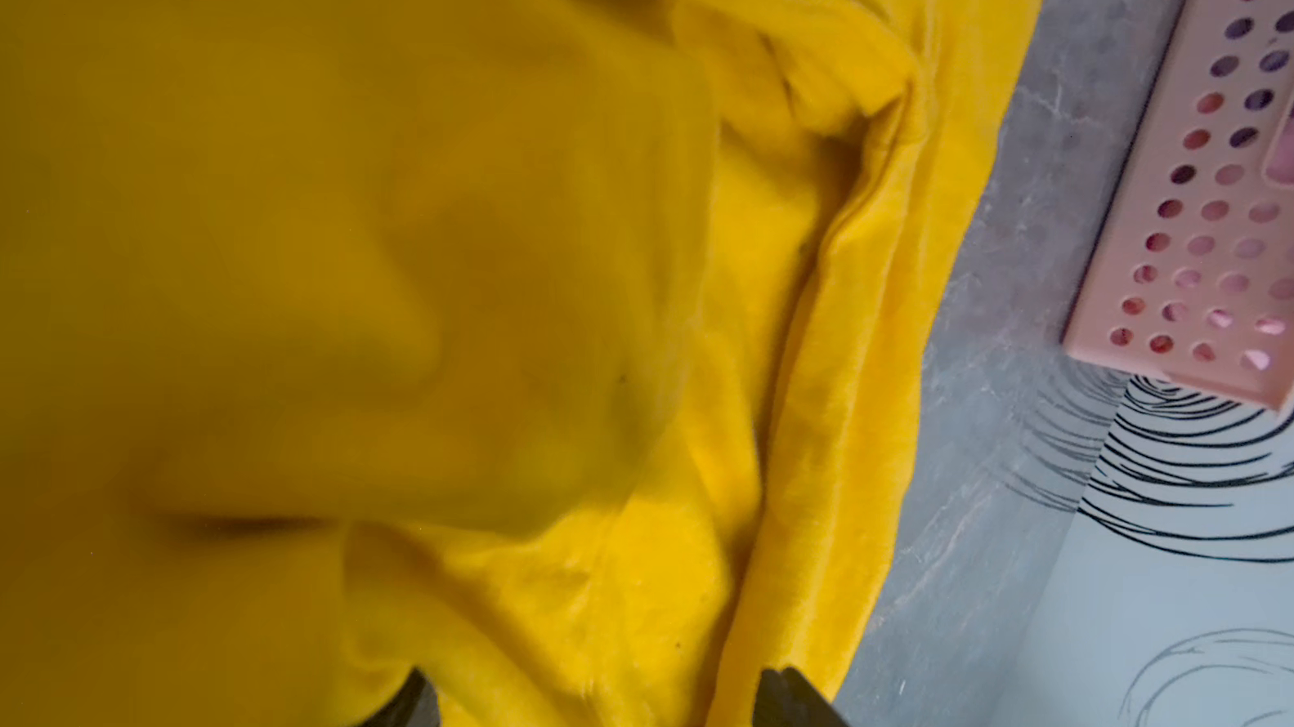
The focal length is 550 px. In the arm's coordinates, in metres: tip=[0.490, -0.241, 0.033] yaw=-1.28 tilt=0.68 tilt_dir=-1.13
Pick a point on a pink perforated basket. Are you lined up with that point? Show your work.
Pink perforated basket: at (1209, 209)
Going straight down, the gripper lands at: (545, 630)
Gap right in the picture ~ 0.343 m
Gap up in the picture ~ 0.056 m
Picture right, in the arm's axes = (cos(yaw), sin(yaw)) = (cos(-1.28), sin(-1.28)) = (0.287, -0.958)
Picture up, in the arm's axes = (-sin(yaw), cos(yaw)) = (0.958, 0.287)
Move = gap right * picture right + gap up * picture up = 0.343 * (0.287, -0.958) + 0.056 * (0.958, 0.287) = (0.152, -0.313) m
New position = tip + move = (0.490, -0.241) + (0.152, -0.313) = (0.642, -0.554) m
Length of the move = sqrt(0.152**2 + (-0.313)**2) = 0.348 m
Lined up (within 0.02 m)? 0.348 >= 0.02, so no
